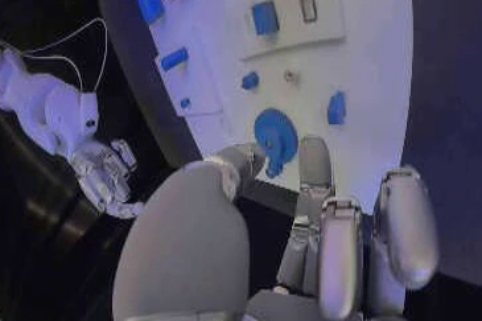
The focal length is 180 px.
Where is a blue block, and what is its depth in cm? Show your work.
Location: (266, 23)
Opposite edges: (262, 3), (268, 33)
Apparent span = sqrt((268 - 262)^2 + (33 - 3)^2) = 31 px
Physical span: about 2.2 cm
Depth = focal length * physical span / apparent span = 180 * 2.2 / 31 = 12.8 cm
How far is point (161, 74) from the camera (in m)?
0.297
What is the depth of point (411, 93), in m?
0.115
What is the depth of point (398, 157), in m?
0.155
